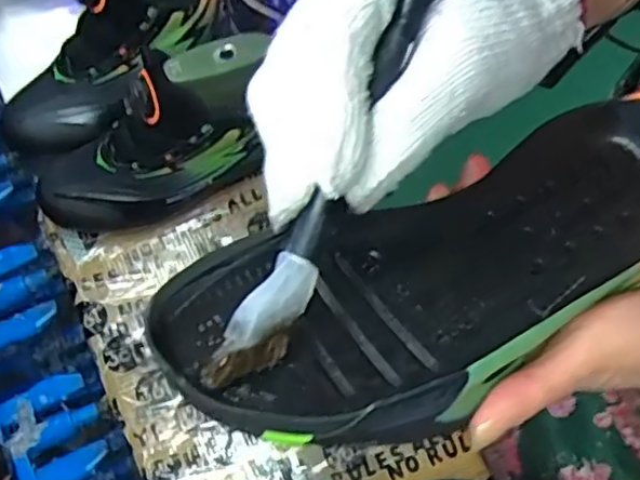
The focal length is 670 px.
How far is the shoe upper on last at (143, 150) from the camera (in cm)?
55.3
